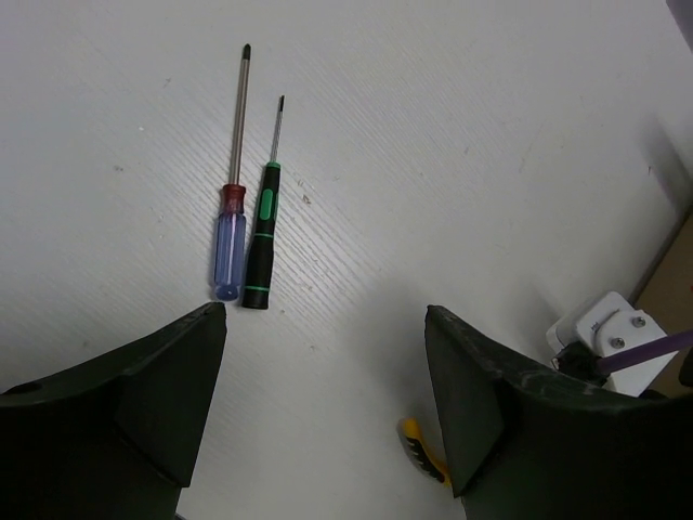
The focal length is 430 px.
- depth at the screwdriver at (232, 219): 0.27 metres
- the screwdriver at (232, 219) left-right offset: left by 0.06 metres
